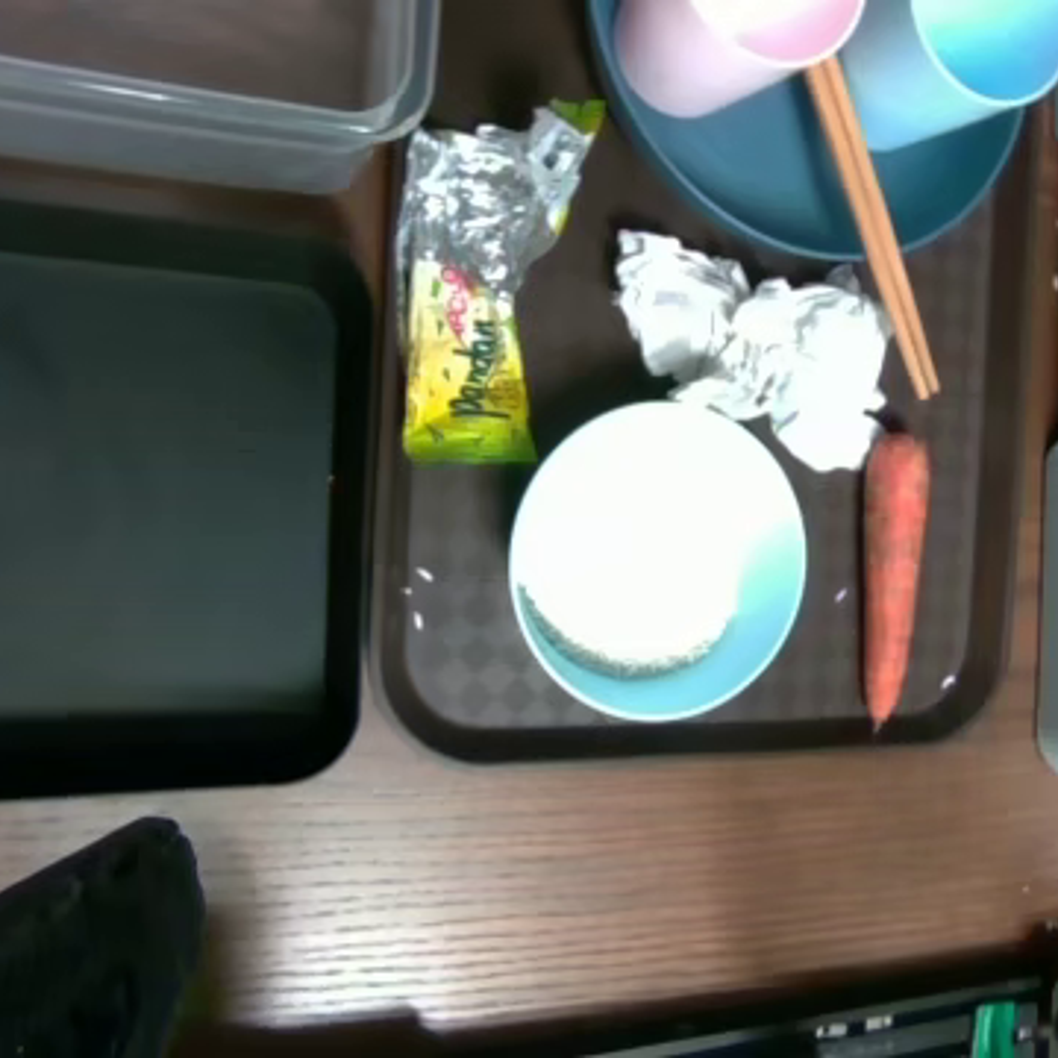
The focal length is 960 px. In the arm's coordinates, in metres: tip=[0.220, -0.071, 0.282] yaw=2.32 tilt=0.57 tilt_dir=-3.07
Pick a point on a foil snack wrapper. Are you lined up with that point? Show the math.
Foil snack wrapper: pixel (492, 177)
Going straight down, the gripper lands at: (350, 602)
Gap right in the picture ≈ 0.049 m
Gap up in the picture ≈ 0.162 m
Picture right, in the arm's axes = (cos(yaw), sin(yaw)) = (cos(2.32), sin(2.32)) = (-0.681, 0.732)
Picture up, in the arm's axes = (-sin(yaw), cos(yaw)) = (-0.732, -0.681)
Move = gap right · picture right + gap up · picture up = 0.049 · (-0.681, 0.732) + 0.162 · (-0.732, -0.681) = (-0.152, -0.074) m
New position = tip + move = (0.220, -0.071) + (-0.152, -0.074) = (0.068, -0.145) m
Distance to move = √((-0.152)² + (-0.074)²) = 0.169 m
Lined up (within 0.02 m)? 0.169 ≥ 0.02, so no
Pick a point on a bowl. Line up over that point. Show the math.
Bowl: pixel (662, 480)
Going straight down, the gripper lands at: (350, 602)
Gap right in the picture ≈ 0.122 m
Gap up in the picture ≈ 0.049 m
Picture right, in the arm's axes = (cos(yaw), sin(yaw)) = (cos(2.32), sin(2.32)) = (-0.681, 0.732)
Picture up, in the arm's axes = (-sin(yaw), cos(yaw)) = (-0.732, -0.681)
Move = gap right · picture right + gap up · picture up = 0.122 · (-0.681, 0.732) + 0.049 · (-0.732, -0.681) = (-0.119, 0.056) m
New position = tip + move = (0.220, -0.071) + (-0.119, 0.056) = (0.101, -0.015) m
Distance to move = √((-0.119)² + 0.056²) = 0.132 m
Lined up already (within 0.02 m)? 0.132 ≥ 0.02, so no
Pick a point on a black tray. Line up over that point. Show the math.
Black tray: pixel (33, 424)
Going straight down, the gripper lands at: (350, 602)
Gap right in the picture ≈ -0.106 m
Gap up in the picture ≈ 0.063 m
Picture right, in the arm's axes = (cos(yaw), sin(yaw)) = (cos(2.32), sin(2.32)) = (-0.681, 0.732)
Picture up, in the arm's axes = (-sin(yaw), cos(yaw)) = (-0.732, -0.681)
Move = gap right · picture right + gap up · picture up = -0.106 · (-0.681, 0.732) + 0.063 · (-0.732, -0.681) = (0.026, -0.120) m
New position = tip + move = (0.220, -0.071) + (0.026, -0.120) = (0.246, -0.191) m
Distance to move = √(0.026² + (-0.120)²) = 0.123 m
Lined up already (within 0.02 m)? 0.123 ≥ 0.02, so no
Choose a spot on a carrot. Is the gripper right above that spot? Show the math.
Carrot: pixel (897, 483)
Going straight down, the gripper lands at: (350, 602)
Gap right in the picture ≈ 0.228 m
Gap up in the picture ≈ 0.050 m
Picture right, in the arm's axes = (cos(yaw), sin(yaw)) = (cos(2.32), sin(2.32)) = (-0.681, 0.732)
Picture up, in the arm's axes = (-sin(yaw), cos(yaw)) = (-0.732, -0.681)
Move = gap right · picture right + gap up · picture up = 0.228 · (-0.681, 0.732) + 0.050 · (-0.732, -0.681) = (-0.192, 0.133) m
New position = tip + move = (0.220, -0.071) + (-0.192, 0.133) = (0.028, 0.062) m
Distance to move = √((-0.192)² + 0.133²) = 0.234 m
Lined up (within 0.02 m)? 0.234 ≥ 0.02, so no
